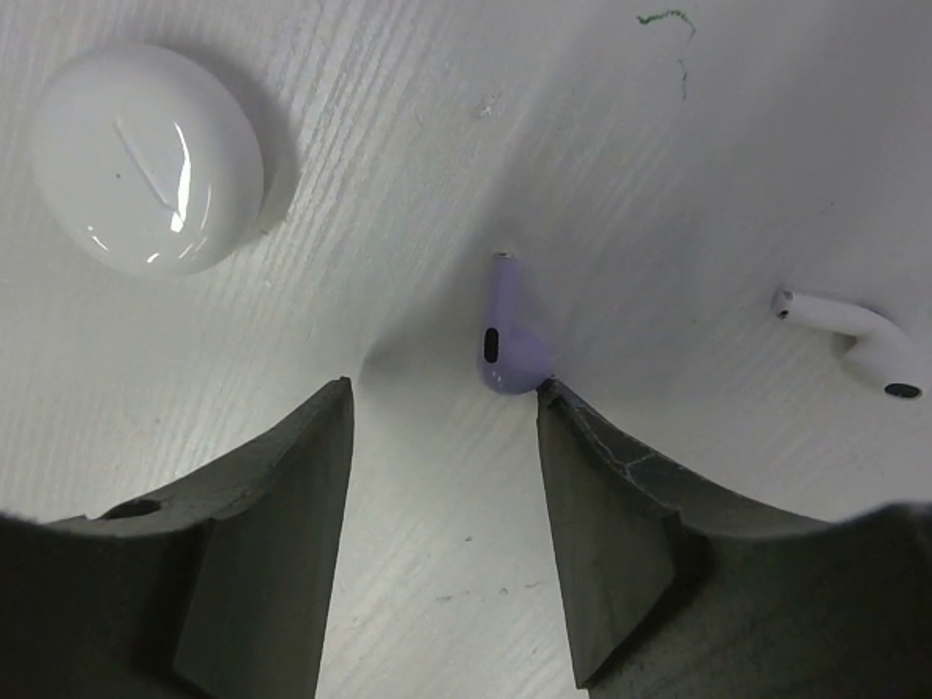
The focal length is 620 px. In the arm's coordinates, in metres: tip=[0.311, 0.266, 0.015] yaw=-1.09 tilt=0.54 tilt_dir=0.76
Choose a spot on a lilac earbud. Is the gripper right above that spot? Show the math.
Lilac earbud: at (513, 360)
Where the gripper would land: (448, 381)
Offset right in the image ≈ 0.016 m
Offset up in the image ≈ 0.009 m
Image right, in the arm's axes = (cos(yaw), sin(yaw)) = (cos(-1.09), sin(-1.09)) = (0.462, -0.887)
Image up, in the arm's axes = (-sin(yaw), cos(yaw)) = (0.887, 0.462)
Move = offset right · image right + offset up · image up = 0.016 · (0.462, -0.887) + 0.009 · (0.887, 0.462) = (0.015, -0.010) m
Goal = tip + move = (0.311, 0.266) + (0.015, -0.010) = (0.326, 0.256) m
Distance to move = √(0.015² + (-0.010)²) = 0.018 m
Lined up (within 0.02 m)? 0.018 < 0.02, so yes
